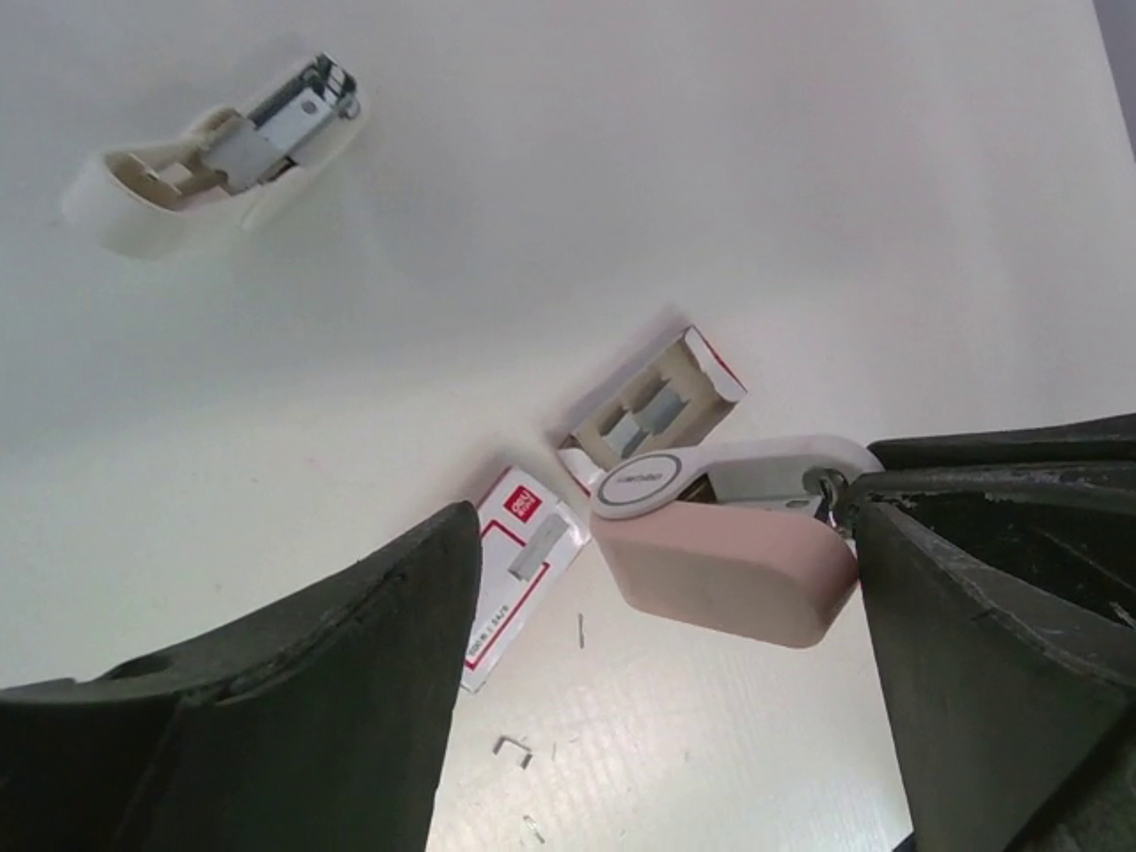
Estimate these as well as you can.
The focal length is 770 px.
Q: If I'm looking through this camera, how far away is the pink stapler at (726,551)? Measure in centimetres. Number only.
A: 14.6
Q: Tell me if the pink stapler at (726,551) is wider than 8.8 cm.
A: No.
